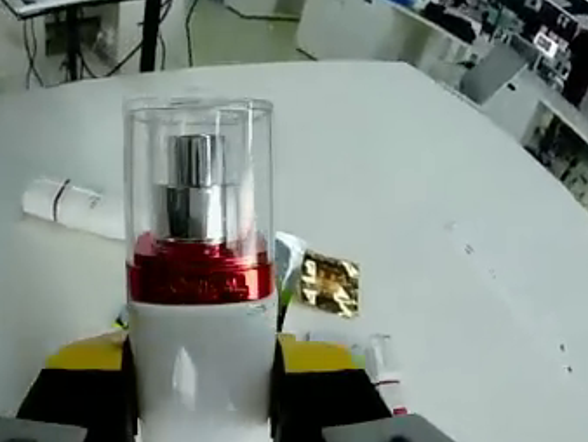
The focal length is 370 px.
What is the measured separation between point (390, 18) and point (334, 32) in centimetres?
50.8

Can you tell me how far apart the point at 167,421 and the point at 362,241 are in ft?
1.07

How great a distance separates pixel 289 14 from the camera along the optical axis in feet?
11.45

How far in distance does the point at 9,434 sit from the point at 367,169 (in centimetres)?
48.9

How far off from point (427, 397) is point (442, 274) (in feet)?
0.51

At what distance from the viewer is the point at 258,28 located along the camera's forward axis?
3.10 meters

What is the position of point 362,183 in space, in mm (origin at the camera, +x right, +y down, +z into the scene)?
(89, -46, 468)

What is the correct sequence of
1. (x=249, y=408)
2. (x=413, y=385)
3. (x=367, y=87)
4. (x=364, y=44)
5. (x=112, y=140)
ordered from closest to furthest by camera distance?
(x=249, y=408), (x=413, y=385), (x=112, y=140), (x=367, y=87), (x=364, y=44)

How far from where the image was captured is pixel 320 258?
35.4cm

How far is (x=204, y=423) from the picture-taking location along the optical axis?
0.09 meters

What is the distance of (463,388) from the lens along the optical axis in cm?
29.8

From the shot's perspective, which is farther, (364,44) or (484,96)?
(364,44)

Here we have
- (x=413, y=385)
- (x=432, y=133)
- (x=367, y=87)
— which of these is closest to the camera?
(x=413, y=385)

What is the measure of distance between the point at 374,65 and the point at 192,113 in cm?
90.0

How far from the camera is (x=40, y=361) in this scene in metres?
0.20

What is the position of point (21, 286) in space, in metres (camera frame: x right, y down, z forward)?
(-0.205, 0.058, 0.225)

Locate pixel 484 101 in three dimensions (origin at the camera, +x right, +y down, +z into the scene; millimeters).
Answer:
(1000, -549, 1628)

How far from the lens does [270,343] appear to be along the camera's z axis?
0.10 metres

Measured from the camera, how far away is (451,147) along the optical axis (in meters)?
0.65

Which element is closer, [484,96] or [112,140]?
[112,140]

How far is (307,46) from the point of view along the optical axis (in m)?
2.81

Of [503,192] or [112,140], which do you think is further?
[503,192]

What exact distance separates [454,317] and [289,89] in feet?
1.46
